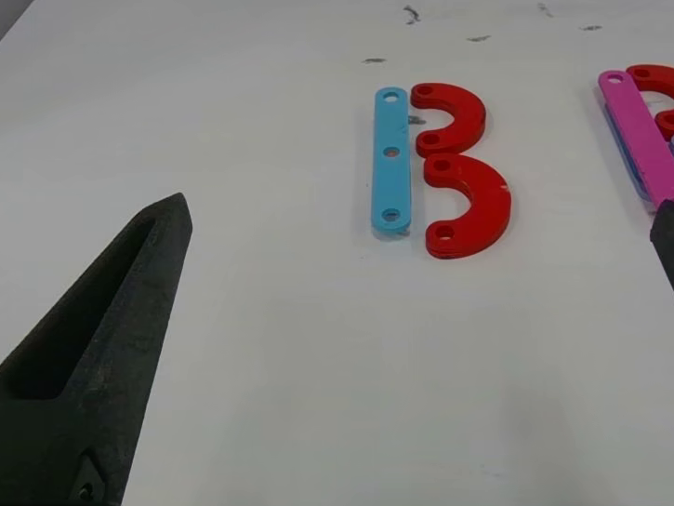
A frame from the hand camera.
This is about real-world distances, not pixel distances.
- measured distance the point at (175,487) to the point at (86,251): 5.7 inches
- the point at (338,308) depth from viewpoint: 11.0 inches
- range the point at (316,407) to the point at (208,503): 2.1 inches
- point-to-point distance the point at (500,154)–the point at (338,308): 5.3 inches
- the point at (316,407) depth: 9.8 inches
